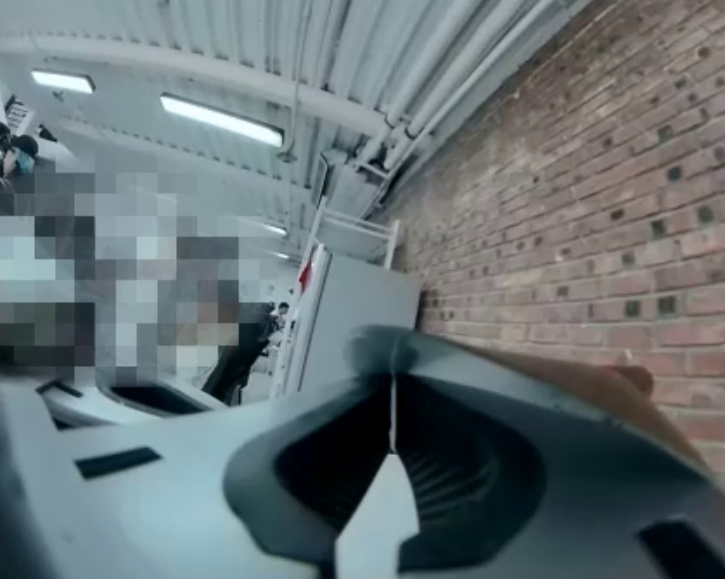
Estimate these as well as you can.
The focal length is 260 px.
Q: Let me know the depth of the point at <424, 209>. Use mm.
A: 1673 mm.
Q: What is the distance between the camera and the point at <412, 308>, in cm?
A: The camera is 132.6 cm from the point at <412, 308>.
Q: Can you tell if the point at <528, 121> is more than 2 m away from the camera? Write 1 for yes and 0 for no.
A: 0
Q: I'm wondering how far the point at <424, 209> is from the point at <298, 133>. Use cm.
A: ~172.7 cm
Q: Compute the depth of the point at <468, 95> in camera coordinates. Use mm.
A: It's about 1215 mm away.
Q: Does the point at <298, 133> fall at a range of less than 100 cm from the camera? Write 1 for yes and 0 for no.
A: 0
